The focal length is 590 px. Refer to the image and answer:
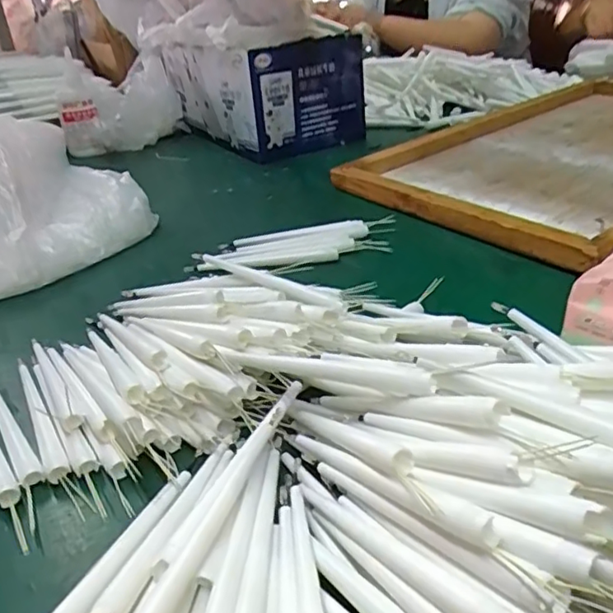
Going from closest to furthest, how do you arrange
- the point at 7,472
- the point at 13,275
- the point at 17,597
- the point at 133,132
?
the point at 17,597
the point at 7,472
the point at 13,275
the point at 133,132

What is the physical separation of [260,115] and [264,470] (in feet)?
1.78

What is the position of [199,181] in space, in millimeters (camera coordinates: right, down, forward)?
(-123, -144, 687)

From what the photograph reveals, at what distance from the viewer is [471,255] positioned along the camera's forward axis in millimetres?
464

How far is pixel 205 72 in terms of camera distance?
0.77 metres

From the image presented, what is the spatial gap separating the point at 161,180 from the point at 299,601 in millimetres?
571

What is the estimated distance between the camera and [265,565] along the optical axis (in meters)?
0.23

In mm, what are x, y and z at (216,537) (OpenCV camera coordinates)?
(-35, 90, 230)

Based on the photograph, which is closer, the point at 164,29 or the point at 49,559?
the point at 49,559

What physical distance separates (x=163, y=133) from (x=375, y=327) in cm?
64.5

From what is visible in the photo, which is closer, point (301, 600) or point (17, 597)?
point (301, 600)

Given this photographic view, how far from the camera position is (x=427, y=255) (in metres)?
0.48

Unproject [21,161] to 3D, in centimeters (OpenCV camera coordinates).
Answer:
(-27.5, -13.9, 57.3)

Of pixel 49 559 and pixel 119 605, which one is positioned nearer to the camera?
pixel 119 605

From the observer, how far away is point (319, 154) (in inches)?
29.07

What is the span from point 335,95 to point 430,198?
11.44 inches

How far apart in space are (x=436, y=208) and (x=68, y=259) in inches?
12.36

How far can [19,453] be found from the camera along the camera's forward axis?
297 mm

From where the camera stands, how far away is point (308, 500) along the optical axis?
25.6cm

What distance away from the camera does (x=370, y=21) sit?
4.323 ft

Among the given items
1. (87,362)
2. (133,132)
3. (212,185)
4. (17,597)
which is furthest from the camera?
(133,132)

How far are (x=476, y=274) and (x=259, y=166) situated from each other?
13.17 inches

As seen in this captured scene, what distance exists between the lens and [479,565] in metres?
0.19
